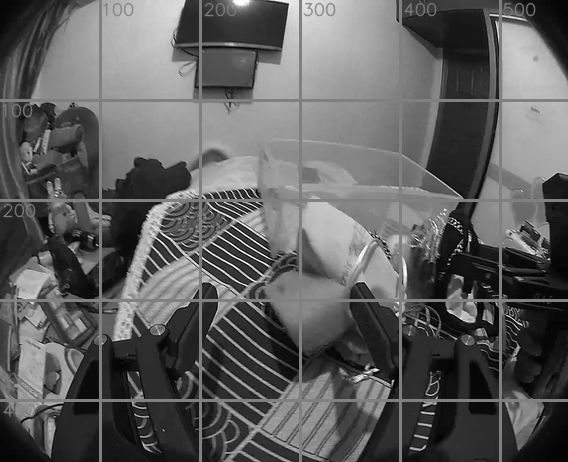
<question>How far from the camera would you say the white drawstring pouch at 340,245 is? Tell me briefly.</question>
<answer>5.1 in from the camera.</answer>
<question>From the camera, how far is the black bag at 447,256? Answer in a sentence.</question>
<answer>The black bag at 447,256 sits about 6.0 in away.</answer>
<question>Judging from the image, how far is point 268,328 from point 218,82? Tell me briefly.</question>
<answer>58.8 in</answer>
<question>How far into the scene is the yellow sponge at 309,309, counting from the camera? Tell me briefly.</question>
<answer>4.4 in.</answer>
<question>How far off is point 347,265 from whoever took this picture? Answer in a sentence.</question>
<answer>Its depth is about 4.8 in.</answer>
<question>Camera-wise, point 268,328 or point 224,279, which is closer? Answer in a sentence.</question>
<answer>That would be point 268,328.</answer>
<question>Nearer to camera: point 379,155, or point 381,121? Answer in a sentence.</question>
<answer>Point 379,155 is in front.</answer>
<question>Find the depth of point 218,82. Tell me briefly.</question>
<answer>Maybe 44.9 in.</answer>
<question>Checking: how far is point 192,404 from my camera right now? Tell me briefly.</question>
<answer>About 3.8 in.</answer>
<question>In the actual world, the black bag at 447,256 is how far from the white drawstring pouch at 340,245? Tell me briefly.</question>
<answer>Close to 4.4 in.</answer>
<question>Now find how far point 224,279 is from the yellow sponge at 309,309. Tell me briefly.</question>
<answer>Around 3.8 in, point to point.</answer>
